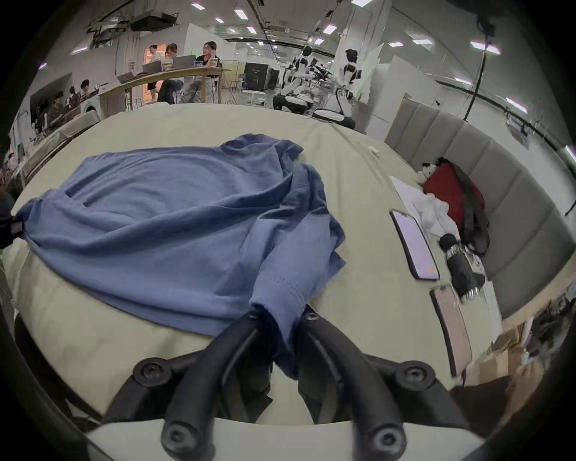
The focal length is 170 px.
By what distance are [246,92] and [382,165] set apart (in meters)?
2.13

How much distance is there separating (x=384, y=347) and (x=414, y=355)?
5.5 centimetres

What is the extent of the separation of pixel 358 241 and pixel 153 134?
61.6 cm

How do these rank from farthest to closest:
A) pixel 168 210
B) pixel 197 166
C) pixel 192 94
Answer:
pixel 192 94
pixel 197 166
pixel 168 210

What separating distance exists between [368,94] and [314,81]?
111.7 centimetres

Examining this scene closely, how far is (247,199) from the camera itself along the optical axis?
209 millimetres

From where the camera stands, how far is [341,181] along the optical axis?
34.2cm

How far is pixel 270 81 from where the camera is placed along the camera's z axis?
5.95m

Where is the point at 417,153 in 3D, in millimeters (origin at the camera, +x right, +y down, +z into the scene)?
(623, -370, 611)

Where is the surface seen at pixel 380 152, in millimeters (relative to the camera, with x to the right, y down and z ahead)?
(412, -348, 638)

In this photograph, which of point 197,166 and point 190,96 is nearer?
point 197,166

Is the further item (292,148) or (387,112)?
(387,112)

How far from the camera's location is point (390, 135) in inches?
31.82

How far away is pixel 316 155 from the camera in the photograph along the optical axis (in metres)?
0.41

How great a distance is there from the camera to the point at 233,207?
0.662 feet

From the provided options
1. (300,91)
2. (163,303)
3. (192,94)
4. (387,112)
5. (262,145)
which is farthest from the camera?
(300,91)

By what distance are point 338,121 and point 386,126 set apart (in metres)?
0.90

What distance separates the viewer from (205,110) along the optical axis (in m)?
0.59

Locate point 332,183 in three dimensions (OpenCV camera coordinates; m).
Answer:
(0.089, -0.095, 0.328)

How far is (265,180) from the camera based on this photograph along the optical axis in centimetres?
26.5

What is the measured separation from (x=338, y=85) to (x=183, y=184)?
9.271 feet

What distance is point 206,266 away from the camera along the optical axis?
14.3 cm
